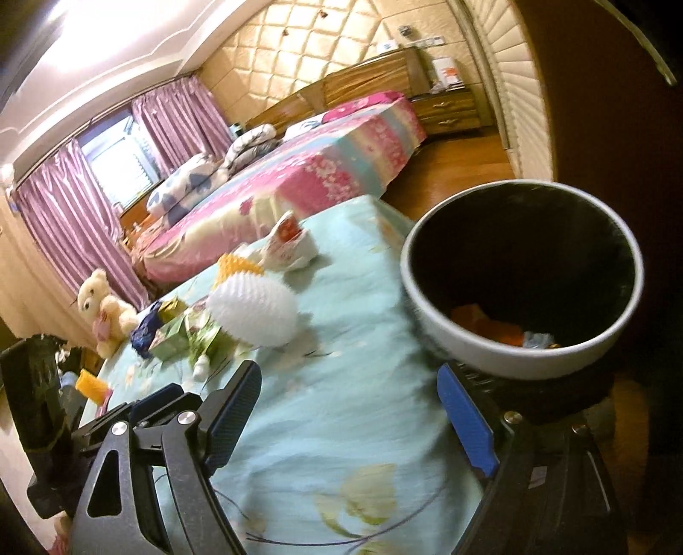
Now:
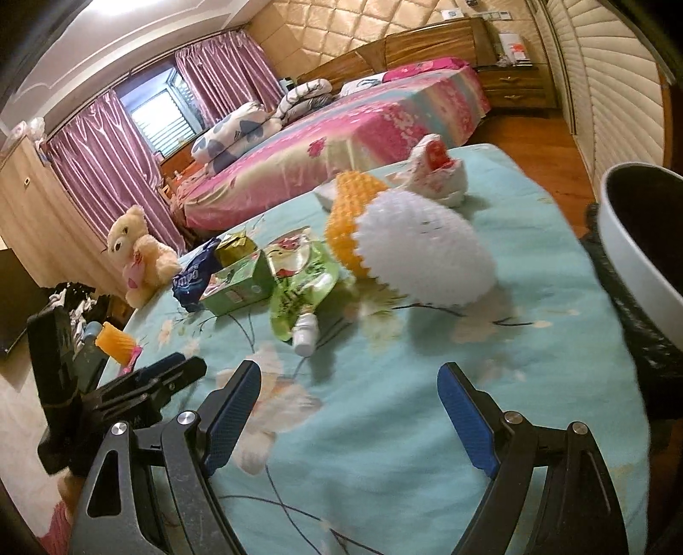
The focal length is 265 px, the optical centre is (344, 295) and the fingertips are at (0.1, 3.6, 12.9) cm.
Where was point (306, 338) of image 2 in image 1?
[201, 371]
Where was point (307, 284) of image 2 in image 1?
[204, 336]
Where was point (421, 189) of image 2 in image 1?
[273, 261]
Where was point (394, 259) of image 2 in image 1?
[230, 322]
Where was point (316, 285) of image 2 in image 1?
[207, 337]
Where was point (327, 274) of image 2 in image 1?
[214, 329]
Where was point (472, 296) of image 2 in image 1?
[283, 340]
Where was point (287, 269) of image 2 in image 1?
[196, 326]
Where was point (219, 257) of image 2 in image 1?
[161, 316]
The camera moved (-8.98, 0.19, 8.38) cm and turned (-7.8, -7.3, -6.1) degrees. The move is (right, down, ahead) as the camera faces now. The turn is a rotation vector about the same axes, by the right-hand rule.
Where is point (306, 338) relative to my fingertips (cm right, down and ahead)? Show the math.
Match in image 1: (201, 371)
Lens distortion: too large to triangulate
Depth ≈ 15.8 cm
Right of the camera = (x - centre x) × depth / focal length = (306 - 344) × 15.8 / 265 = -2.3 cm
Down from the camera = (y - centre y) × depth / focal length = (338 - 295) × 15.8 / 265 = 2.6 cm
From the fingertips = (right, down, depth) - fingertips = (-2.3, 2.6, 15.8) - (0.1, 3.6, 12.9) = (-2.4, -1.0, 2.9) cm
Between the fingers? no
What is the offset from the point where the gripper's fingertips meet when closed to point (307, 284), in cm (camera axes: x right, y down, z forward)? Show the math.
Match in image 1: (204, 336)
Lens distortion: too large to triangulate
Depth ≈ 18.7 cm
Right of the camera = (x - centre x) × depth / focal length = (307 - 344) × 18.7 / 265 = -2.6 cm
Down from the camera = (y - centre y) × depth / focal length = (284 - 295) × 18.7 / 265 = -0.8 cm
From the fingertips = (right, down, depth) - fingertips = (-2.6, -0.8, 18.7) - (0.1, 3.6, 12.9) = (-2.7, -4.4, 5.8) cm
Between the fingers? no
